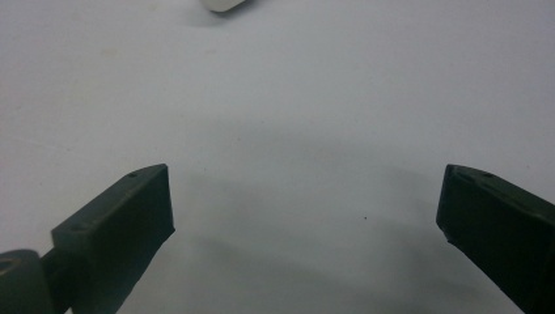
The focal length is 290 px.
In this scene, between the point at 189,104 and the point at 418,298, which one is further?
the point at 189,104

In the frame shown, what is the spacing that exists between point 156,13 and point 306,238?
163mm

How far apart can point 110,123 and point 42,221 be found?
0.05m

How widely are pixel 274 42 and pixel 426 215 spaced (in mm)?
117

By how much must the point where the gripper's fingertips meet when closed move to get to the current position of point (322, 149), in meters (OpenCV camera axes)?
(0.012, -0.010, 0.017)

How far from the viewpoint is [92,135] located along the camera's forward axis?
137 millimetres

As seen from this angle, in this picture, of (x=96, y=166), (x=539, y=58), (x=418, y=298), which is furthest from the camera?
(x=539, y=58)

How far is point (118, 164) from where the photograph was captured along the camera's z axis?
129 mm

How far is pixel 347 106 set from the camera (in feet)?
0.46

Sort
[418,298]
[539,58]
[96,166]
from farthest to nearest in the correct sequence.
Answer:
1. [539,58]
2. [96,166]
3. [418,298]

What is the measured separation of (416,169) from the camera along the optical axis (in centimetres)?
12.3

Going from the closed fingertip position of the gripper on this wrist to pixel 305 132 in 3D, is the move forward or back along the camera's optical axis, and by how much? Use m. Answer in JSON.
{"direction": "forward", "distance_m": 0.021}

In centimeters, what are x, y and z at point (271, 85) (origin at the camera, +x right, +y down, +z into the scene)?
(-0.3, -3.7, 14.7)

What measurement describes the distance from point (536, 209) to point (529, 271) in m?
0.01

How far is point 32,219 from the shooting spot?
0.391 feet

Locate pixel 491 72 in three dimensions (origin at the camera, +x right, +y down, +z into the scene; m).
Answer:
(0.111, -0.044, 0.146)

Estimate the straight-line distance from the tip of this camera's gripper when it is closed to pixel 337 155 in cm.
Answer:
2.5

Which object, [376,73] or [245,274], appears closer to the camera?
[245,274]

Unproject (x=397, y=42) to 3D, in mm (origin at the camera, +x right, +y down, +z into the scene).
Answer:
(67, -64, 158)

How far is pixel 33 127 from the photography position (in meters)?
0.14

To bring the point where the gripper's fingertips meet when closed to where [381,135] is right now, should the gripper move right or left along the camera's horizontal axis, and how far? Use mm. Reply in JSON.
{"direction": "right", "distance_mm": 39}

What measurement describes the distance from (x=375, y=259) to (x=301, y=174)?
4.4cm

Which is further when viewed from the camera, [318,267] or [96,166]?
[96,166]

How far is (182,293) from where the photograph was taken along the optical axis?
0.10 m

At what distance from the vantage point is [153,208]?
0.08 m

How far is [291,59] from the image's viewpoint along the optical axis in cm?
15.5

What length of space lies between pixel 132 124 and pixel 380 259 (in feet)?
0.41
